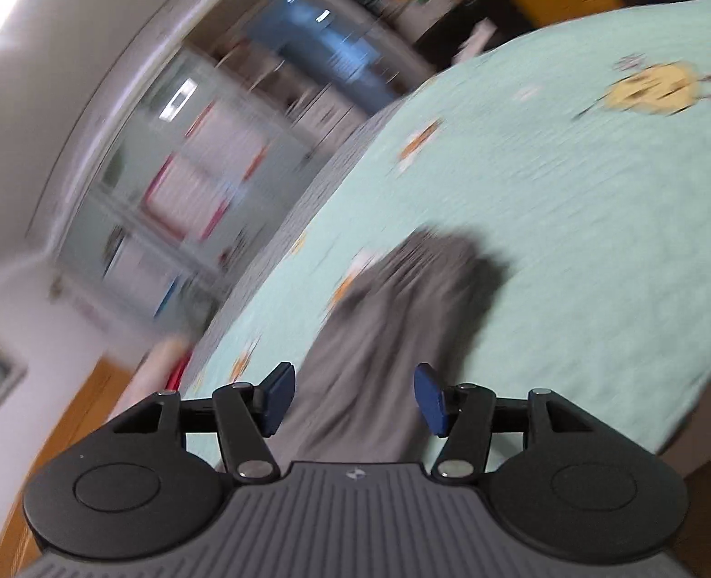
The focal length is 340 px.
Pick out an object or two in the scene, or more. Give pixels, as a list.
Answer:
- shorts (393, 338)

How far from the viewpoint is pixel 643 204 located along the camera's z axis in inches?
5.19

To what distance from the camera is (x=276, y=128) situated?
2.354m

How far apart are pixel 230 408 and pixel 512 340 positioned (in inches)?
5.87

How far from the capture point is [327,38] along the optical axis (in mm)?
2626

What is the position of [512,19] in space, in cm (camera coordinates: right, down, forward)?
(59.3, -103.1, 88.5)

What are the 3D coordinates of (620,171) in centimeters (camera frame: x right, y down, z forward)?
(16.5, -7.4, 15.5)

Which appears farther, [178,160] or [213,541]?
[178,160]

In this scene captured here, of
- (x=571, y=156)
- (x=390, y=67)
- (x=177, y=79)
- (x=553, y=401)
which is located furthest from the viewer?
(x=390, y=67)

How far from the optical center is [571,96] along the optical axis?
236 mm

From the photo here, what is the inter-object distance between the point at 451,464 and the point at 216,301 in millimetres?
2898

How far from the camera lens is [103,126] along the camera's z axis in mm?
1935

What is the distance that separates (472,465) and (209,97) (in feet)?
9.296

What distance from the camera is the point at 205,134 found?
223.8cm

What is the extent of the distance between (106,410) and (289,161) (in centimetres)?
216.9

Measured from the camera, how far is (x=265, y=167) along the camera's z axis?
2.429 meters

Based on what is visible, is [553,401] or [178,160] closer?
[553,401]

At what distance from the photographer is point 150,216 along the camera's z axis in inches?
91.98
